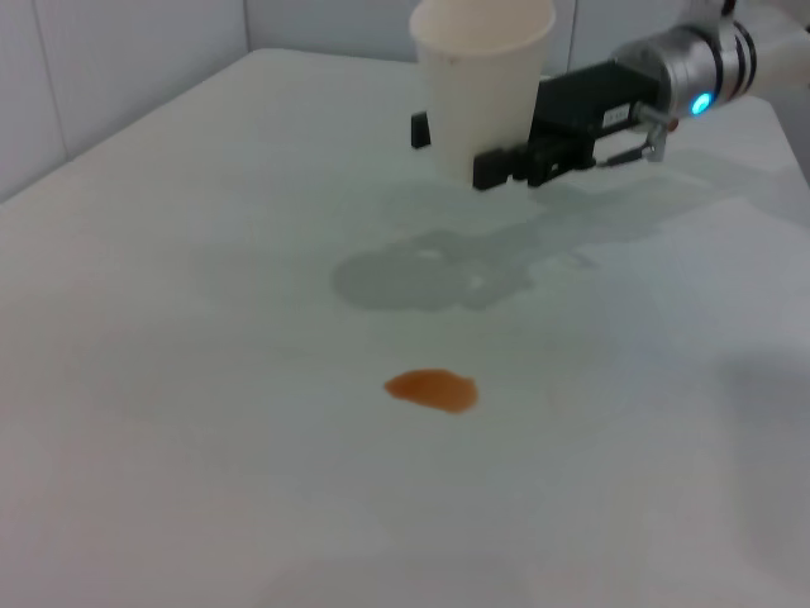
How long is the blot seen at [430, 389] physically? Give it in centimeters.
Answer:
4.5 centimeters
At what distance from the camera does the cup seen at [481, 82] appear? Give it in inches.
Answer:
14.5 inches
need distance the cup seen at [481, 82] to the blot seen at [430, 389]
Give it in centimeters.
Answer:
15.4 centimeters
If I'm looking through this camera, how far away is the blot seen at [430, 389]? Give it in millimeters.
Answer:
400 millimeters
